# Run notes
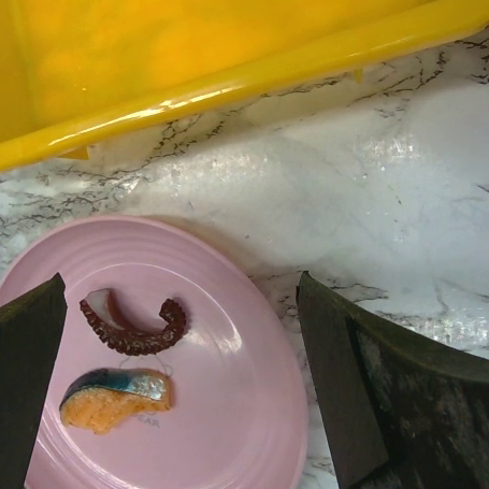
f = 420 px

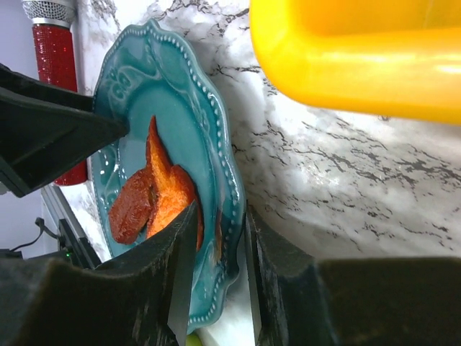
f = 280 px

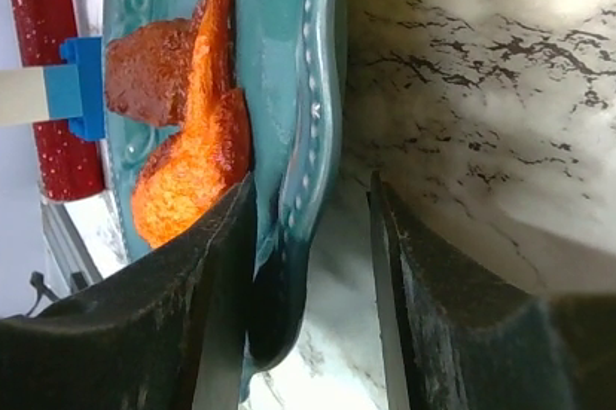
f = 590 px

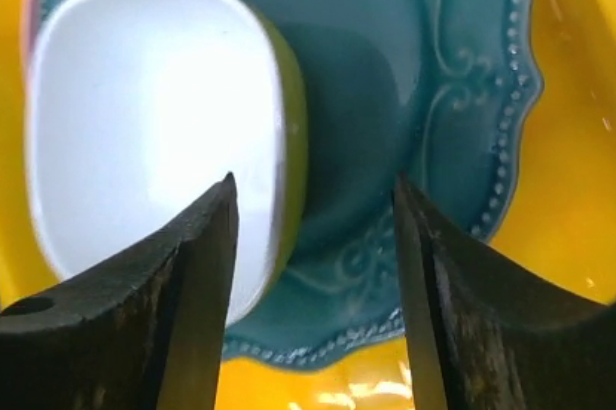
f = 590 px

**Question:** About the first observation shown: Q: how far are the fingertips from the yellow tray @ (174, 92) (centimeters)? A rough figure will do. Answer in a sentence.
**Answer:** The gap between the jaw tips and the yellow tray @ (174, 92) is about 8 cm.

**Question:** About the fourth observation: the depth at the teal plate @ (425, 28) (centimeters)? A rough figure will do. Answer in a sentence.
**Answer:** Relative to the camera, the teal plate @ (425, 28) sits at a depth of 18 cm.

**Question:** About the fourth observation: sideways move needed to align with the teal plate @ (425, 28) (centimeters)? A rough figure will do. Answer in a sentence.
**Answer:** The horizontal offset in the image from the tool tip to the teal plate @ (425, 28) is 3 cm to the right.

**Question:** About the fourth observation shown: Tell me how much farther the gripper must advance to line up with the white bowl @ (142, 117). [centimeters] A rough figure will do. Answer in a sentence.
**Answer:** The approach depth from the fingertips to the white bowl @ (142, 117) is about 5 cm.

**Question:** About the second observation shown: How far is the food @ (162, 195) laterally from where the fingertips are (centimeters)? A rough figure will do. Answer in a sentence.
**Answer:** With respect to the gripper tips, the lateral displacement of the food @ (162, 195) is 4 cm to the left.

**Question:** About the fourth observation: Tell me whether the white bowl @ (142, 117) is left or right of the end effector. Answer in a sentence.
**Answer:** To bring the tool in line with the white bowl @ (142, 117), nudge it left.

